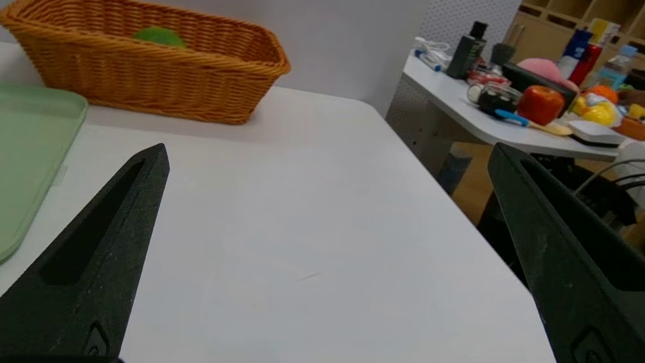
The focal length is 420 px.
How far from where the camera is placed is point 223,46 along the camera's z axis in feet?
1.909

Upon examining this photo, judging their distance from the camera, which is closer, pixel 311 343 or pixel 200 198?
pixel 311 343

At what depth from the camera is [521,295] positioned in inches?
14.72

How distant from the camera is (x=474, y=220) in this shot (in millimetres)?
2067

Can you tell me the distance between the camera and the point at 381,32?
2.152 feet

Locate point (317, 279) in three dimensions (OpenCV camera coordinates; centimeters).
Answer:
(-0.5, 7.3, 31.8)

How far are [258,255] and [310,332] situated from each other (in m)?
0.073

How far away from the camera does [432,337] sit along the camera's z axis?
302mm

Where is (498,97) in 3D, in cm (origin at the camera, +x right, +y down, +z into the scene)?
(34.1, -16.3, 84.6)

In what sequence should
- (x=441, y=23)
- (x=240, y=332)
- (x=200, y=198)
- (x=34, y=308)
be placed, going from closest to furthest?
1. (x=34, y=308)
2. (x=240, y=332)
3. (x=200, y=198)
4. (x=441, y=23)

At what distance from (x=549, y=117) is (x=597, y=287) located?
892 mm

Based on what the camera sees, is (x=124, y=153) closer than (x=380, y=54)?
Yes

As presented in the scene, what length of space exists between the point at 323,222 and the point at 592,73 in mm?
1151

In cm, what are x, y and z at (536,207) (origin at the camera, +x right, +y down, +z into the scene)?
(4.7, 0.6, 9.6)

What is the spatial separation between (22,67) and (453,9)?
1541mm

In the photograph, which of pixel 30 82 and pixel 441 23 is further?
pixel 441 23

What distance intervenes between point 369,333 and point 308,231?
105mm

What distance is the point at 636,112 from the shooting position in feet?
3.353

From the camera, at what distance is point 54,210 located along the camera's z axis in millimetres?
295

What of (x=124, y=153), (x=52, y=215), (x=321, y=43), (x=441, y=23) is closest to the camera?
(x=52, y=215)

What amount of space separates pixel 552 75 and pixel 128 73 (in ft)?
3.207

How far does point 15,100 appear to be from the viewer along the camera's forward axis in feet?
1.312

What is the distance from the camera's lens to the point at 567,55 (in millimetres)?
1166
